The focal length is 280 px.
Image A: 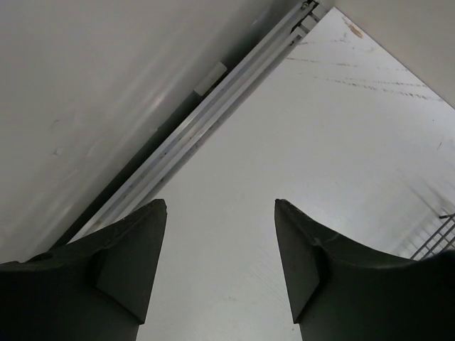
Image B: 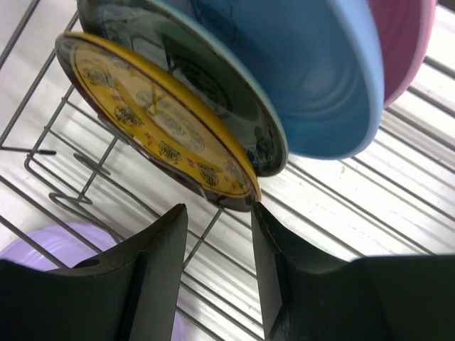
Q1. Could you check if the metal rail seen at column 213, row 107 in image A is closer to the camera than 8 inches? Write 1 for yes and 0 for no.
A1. 0

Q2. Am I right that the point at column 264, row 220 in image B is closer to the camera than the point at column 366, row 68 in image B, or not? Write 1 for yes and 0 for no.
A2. 0

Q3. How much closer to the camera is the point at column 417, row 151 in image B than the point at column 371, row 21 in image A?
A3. 8.1 inches.

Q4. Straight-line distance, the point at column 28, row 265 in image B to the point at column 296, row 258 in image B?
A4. 11.5 inches.

